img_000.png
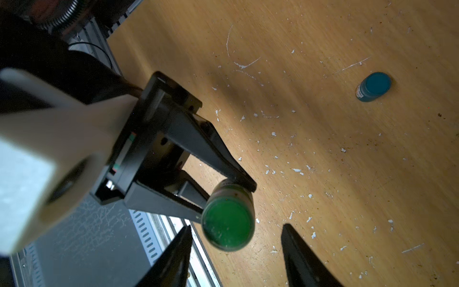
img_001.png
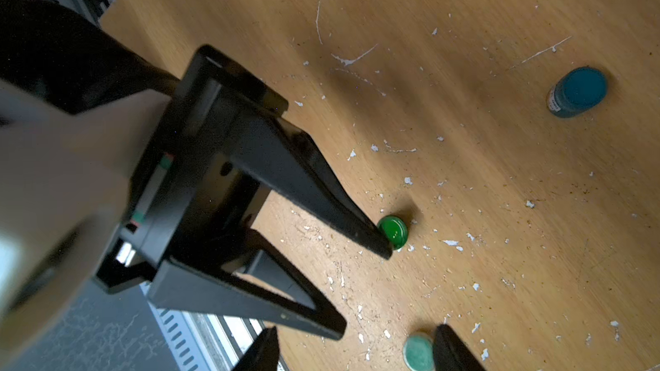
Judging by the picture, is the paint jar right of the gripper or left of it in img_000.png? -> right
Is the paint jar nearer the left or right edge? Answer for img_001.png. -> right
